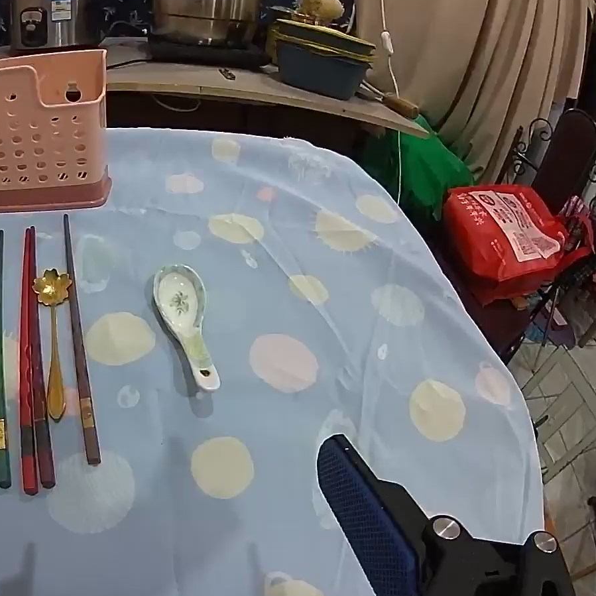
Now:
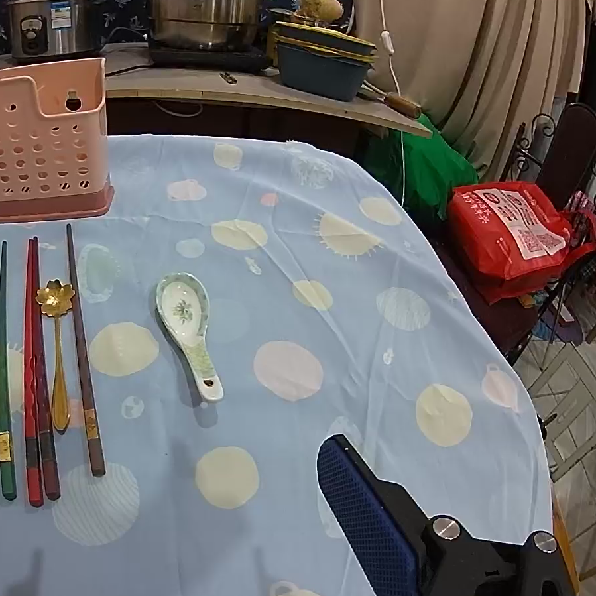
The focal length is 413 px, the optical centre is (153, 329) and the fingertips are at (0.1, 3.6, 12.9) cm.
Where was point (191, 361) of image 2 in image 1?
[188, 351]
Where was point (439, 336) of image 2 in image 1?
[433, 333]
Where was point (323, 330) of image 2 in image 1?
[319, 324]
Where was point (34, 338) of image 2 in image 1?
[30, 326]
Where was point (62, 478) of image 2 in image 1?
[57, 466]
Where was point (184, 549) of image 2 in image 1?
[180, 539]
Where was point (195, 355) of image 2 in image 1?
[192, 345]
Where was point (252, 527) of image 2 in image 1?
[246, 518]
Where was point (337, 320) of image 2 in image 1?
[332, 315]
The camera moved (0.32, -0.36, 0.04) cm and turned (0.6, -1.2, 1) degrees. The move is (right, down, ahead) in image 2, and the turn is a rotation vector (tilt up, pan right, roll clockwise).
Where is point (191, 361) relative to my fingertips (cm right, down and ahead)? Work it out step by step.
In image 1: (188, 351)
Lens distortion: small
Corrected for the turn = (188, 351) rotated by (-0.6, 1.2, -1) degrees = (197, 355)
Disparity in x = 197 - 191 = 6 px, too small to triangulate
Depth ~ 24.3 cm
Right of the camera = (x - centre x) * depth / focal length = (191 - 153) * 24.3 / 413 = 2.2 cm
Down from the camera = (y - centre y) * depth / focal length = (361 - 329) * 24.3 / 413 = 1.9 cm
Offset = (right, down, depth) - fingertips = (2.2, 1.9, 24.3) - (0.1, 3.6, 12.9) = (2.1, -1.7, 11.4) cm
Would the fingertips close on that exact spot? no
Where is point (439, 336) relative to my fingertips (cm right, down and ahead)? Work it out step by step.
In image 1: (433, 333)
Lens distortion: too large to triangulate
Depth ~ 26.6 cm
Right of the camera ~ 22.4 cm
Down from the camera ~ 0.5 cm
Offset = (right, down, depth) - fingertips = (22.4, 0.5, 26.6) - (0.1, 3.6, 12.9) = (22.3, -3.1, 13.7) cm
Would the fingertips close on that exact spot? no
